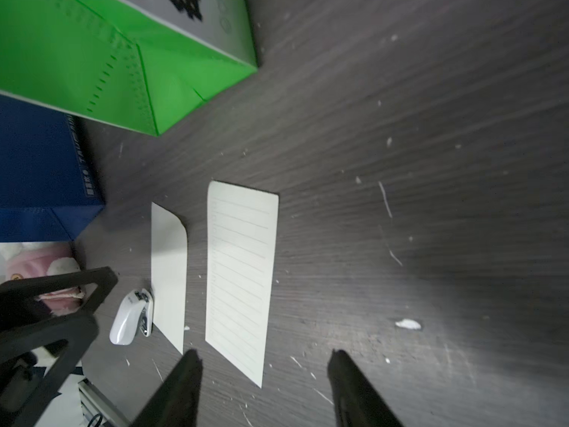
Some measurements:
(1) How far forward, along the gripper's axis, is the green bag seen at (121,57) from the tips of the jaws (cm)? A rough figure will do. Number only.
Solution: 11
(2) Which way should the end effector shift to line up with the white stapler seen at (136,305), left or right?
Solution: left
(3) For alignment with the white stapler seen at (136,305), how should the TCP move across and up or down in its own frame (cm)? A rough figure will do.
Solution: left: 15 / down: 12
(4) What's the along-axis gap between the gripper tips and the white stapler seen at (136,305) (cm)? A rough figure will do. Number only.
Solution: 15
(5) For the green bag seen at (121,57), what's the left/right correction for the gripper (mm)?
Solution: left: 93
